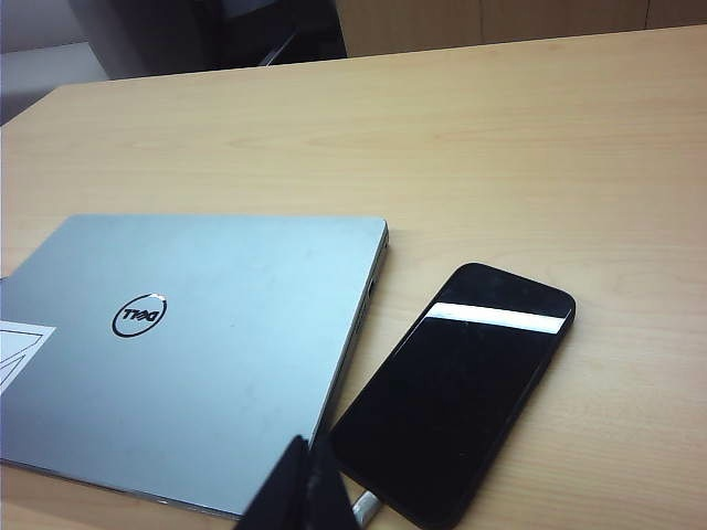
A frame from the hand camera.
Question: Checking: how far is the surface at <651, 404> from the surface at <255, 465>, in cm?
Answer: 20.8

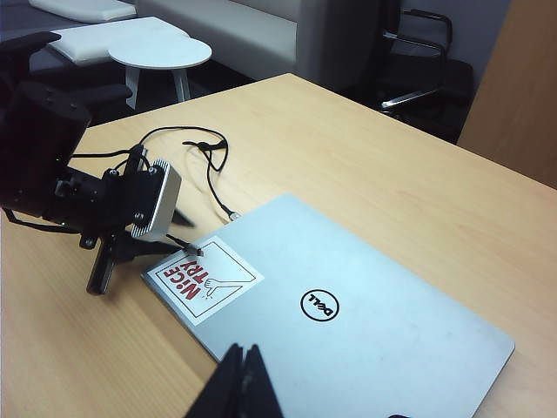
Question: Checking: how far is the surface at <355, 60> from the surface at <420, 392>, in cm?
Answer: 208.2

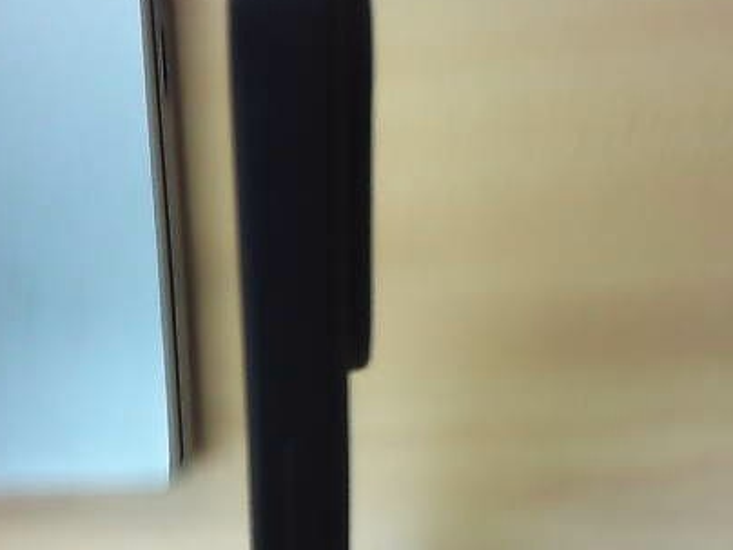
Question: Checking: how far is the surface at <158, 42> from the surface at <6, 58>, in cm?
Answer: 5.1

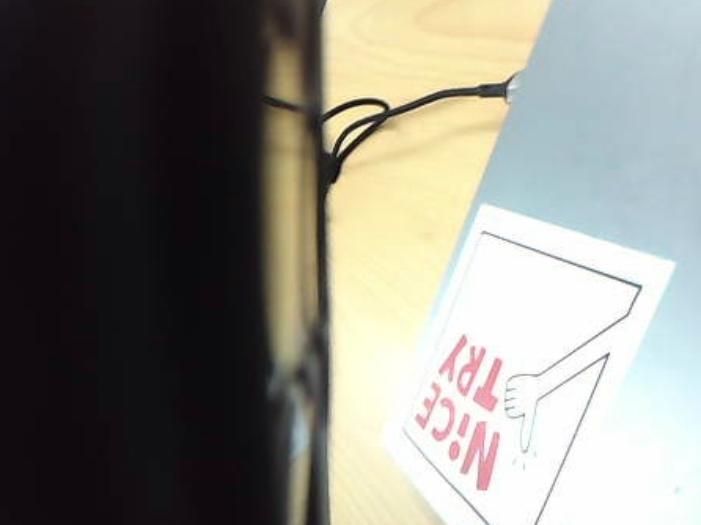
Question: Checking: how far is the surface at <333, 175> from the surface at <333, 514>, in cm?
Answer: 22.0

